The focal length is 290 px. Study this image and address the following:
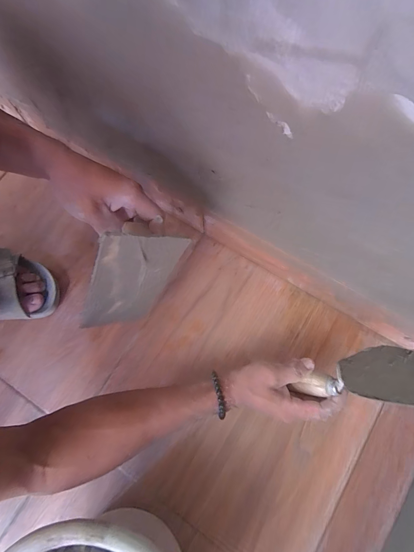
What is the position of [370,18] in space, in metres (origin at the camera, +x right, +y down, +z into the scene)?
(0.076, -0.121, 0.134)

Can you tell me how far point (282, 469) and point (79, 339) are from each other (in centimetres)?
37.2

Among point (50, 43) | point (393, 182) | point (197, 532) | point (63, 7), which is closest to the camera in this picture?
point (393, 182)

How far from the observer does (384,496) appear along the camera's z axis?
0.339 metres

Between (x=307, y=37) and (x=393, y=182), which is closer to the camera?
(x=307, y=37)

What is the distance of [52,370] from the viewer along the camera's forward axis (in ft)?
1.518

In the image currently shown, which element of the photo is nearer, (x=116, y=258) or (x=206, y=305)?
(x=116, y=258)

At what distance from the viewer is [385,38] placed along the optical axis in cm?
13.7

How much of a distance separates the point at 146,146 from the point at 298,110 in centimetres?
22.4

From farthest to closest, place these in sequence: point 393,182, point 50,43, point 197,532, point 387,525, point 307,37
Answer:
point 197,532, point 387,525, point 50,43, point 393,182, point 307,37

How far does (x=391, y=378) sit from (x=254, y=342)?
204mm

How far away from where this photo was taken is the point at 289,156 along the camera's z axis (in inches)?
9.49

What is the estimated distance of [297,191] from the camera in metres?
0.278

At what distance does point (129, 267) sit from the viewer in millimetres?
303

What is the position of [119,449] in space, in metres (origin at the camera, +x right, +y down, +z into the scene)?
(-0.097, 0.192, 0.318)

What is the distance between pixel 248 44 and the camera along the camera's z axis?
0.585 ft

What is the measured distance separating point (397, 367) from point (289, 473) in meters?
0.246

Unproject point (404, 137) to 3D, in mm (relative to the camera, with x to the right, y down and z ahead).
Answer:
(118, -83, 172)

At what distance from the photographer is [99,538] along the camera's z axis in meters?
0.272

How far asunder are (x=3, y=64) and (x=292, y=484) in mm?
717

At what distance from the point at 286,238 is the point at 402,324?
194 millimetres

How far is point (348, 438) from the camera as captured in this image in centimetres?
41.2

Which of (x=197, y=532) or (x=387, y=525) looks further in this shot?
(x=197, y=532)
